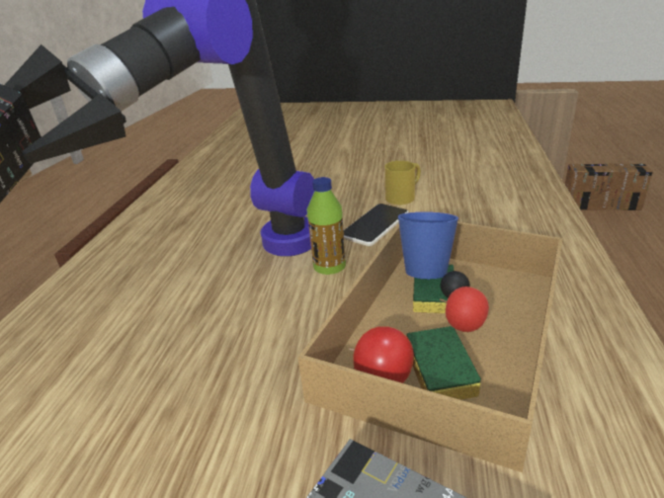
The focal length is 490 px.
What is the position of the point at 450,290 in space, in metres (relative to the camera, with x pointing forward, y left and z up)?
(0.685, -0.169, -0.058)

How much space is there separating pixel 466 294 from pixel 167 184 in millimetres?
871

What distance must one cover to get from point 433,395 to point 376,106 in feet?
4.571

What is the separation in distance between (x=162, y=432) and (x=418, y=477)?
317 mm

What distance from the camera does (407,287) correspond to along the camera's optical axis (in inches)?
31.05

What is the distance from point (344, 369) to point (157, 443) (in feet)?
0.763

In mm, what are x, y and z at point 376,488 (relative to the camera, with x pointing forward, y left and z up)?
(427, -40, -210)

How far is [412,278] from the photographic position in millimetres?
809

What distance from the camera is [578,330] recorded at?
0.672 meters

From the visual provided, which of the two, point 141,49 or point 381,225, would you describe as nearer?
point 141,49

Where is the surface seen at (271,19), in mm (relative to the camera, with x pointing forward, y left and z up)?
(1696, 204, 787)

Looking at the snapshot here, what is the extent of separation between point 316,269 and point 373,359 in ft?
1.007

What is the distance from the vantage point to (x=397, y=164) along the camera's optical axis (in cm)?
106.9

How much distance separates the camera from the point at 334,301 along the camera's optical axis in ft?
2.545

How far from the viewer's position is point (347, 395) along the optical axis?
22.20 inches

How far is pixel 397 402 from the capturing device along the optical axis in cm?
53.1

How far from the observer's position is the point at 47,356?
72.3cm

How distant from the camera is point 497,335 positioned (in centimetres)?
67.4

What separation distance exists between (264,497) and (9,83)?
464 millimetres
